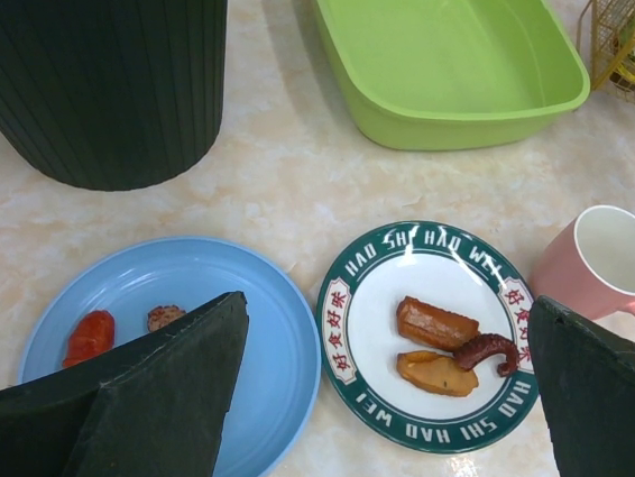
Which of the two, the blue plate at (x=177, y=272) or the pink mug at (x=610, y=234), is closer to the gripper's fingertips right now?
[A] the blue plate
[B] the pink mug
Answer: A
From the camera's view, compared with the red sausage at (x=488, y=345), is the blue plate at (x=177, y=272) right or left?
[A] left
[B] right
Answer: A
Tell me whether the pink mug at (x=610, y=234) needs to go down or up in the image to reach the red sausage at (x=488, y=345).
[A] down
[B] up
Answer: A
